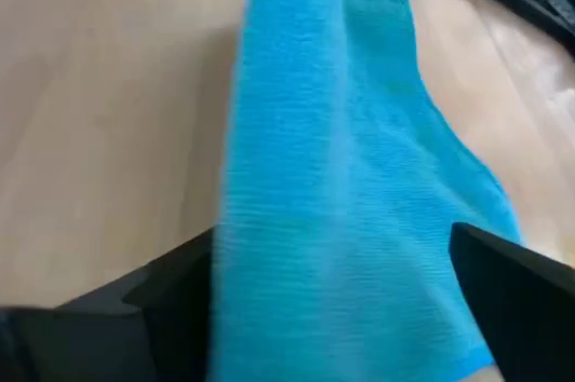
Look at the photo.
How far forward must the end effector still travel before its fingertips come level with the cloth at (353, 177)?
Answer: About 43 mm
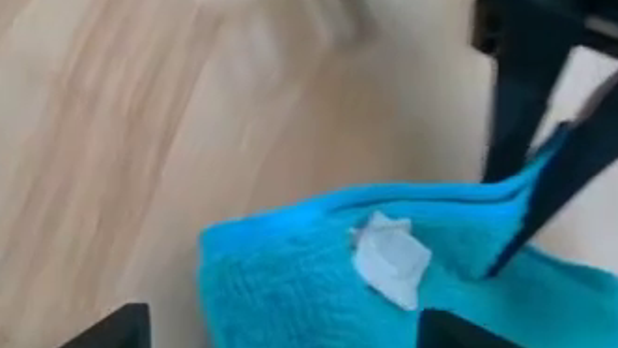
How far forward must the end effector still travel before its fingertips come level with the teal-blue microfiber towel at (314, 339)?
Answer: About 31 mm
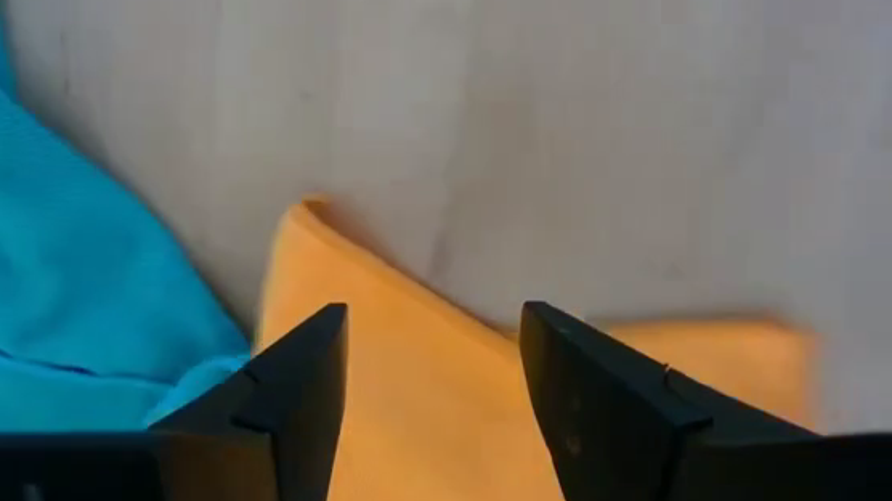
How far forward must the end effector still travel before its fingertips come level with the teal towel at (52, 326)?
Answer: About 85 mm
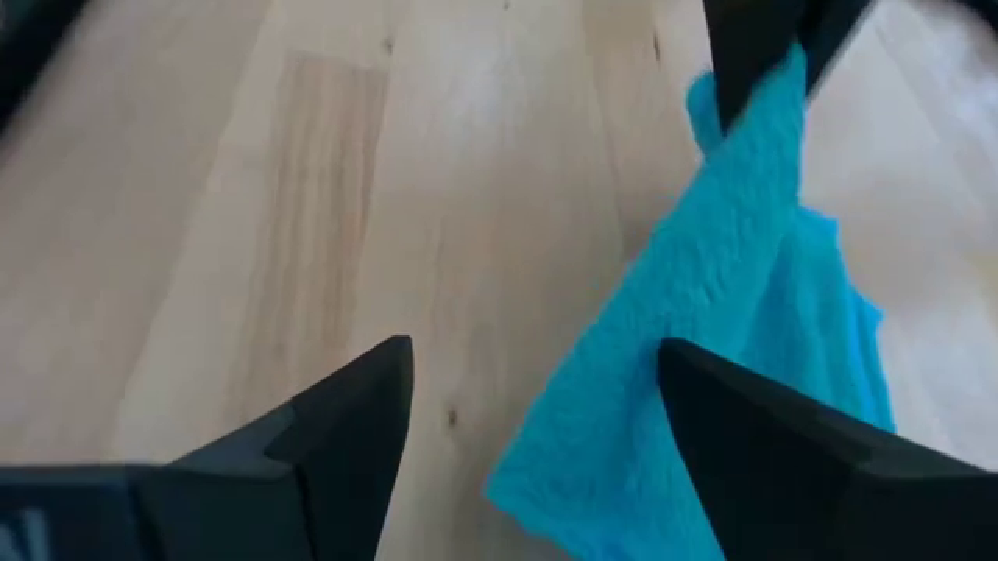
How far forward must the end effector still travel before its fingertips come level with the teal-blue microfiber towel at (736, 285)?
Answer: About 19 mm
